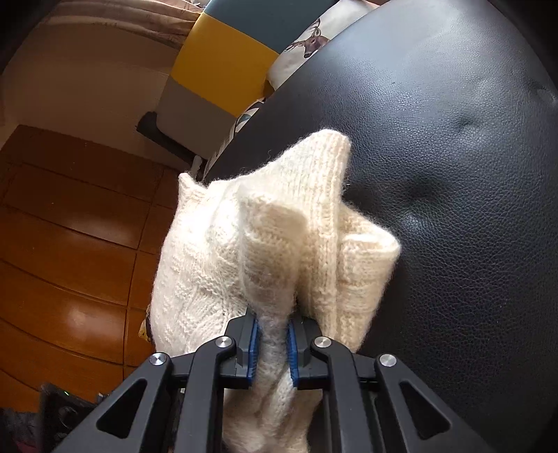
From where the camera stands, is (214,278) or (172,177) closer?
(214,278)

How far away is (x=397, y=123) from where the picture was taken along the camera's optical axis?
10.6 cm

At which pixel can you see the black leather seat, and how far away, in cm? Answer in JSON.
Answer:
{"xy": [453, 174], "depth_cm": 7.3}

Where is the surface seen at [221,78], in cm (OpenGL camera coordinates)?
(-23.0, 72.4, -71.8)

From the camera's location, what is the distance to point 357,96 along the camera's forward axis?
144 millimetres

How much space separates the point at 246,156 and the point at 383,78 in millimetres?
239

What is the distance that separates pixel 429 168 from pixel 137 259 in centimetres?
149.6

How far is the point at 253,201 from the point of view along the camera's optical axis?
0.275 feet

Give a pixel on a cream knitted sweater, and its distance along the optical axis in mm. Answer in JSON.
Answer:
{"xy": [265, 244], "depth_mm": 85}

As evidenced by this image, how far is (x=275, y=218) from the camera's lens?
84mm

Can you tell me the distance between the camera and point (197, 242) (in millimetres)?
160

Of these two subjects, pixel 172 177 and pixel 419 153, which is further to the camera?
pixel 172 177

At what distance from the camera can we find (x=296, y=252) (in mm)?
90

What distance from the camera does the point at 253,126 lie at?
34.8cm

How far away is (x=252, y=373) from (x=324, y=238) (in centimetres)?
6.4

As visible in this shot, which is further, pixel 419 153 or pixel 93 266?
pixel 93 266

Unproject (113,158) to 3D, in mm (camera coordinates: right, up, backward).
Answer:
(-1277, 677, -1267)

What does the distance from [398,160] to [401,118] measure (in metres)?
0.035

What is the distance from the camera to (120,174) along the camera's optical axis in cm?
128.2
